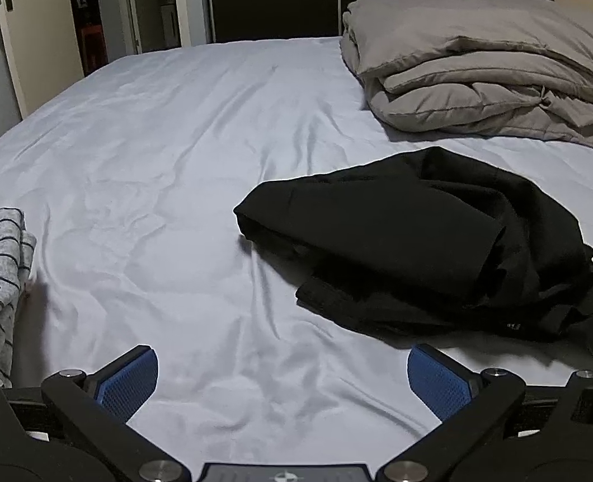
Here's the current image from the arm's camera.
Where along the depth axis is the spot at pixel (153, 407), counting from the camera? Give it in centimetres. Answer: 28
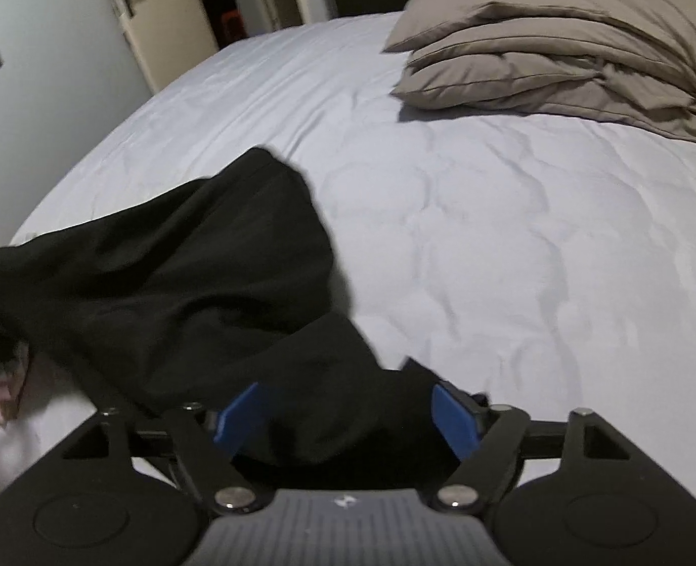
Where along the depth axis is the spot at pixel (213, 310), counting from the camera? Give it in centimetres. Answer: 23
